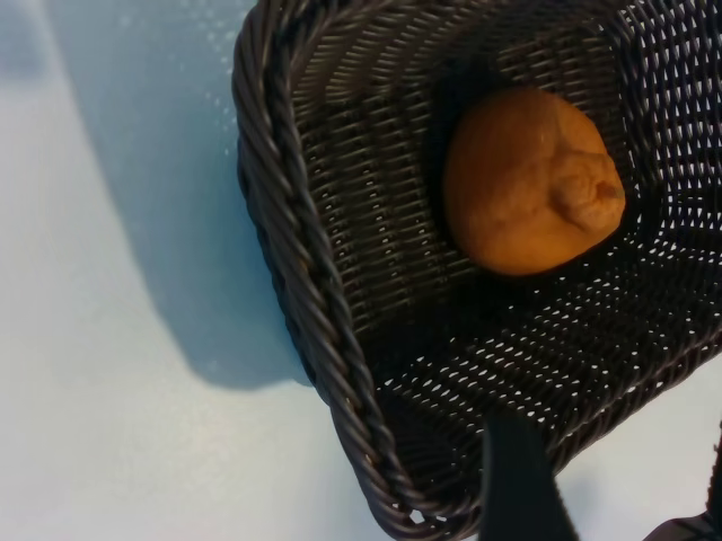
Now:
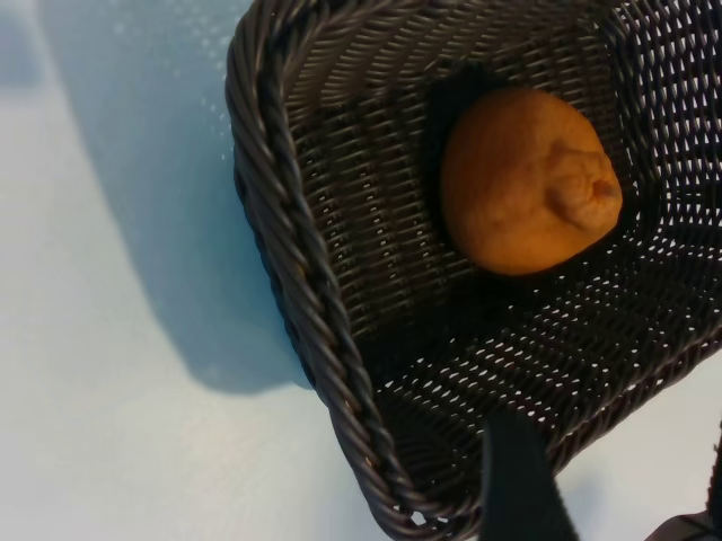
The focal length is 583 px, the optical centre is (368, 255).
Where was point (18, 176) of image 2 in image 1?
[21, 167]
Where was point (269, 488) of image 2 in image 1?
[266, 485]
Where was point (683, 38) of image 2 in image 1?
[687, 42]
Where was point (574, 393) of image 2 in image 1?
[574, 395]
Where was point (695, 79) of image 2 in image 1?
[699, 83]
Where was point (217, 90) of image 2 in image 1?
[222, 84]
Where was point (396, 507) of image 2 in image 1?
[395, 505]
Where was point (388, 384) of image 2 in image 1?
[388, 383]
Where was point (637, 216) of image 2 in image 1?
[639, 219]
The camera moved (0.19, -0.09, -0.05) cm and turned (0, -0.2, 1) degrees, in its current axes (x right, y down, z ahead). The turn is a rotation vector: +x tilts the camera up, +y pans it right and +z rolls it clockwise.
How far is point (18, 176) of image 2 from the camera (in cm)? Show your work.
Match in image 1: (21, 167)
Lens distortion: small
With the camera's turn undone = (21, 167) rotated by (0, 0.2, -1) degrees = (22, 173)
Shift in x = 22 − 18 = 4 px, too small to triangulate
Depth by eye ≈ 20.6 cm
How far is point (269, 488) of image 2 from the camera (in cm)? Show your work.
Match in image 1: (266, 485)
Lens distortion: small
With the camera's turn undone = (266, 485) rotated by (0, 0.2, -1) degrees = (272, 487)
Shift in x = 272 − 269 = 3 px, too small to triangulate
Depth by eye ≈ 28.0 cm
